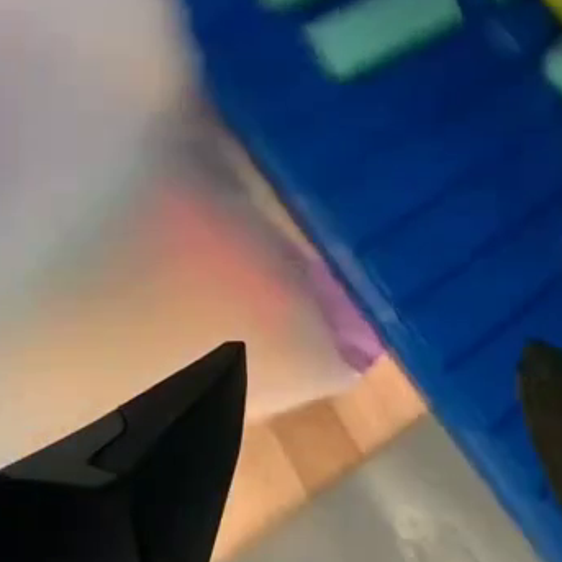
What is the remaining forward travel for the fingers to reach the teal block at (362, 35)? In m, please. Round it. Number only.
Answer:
0.18
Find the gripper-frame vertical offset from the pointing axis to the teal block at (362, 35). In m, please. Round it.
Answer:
up: 0.07
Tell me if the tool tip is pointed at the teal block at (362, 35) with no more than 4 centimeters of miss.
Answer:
no
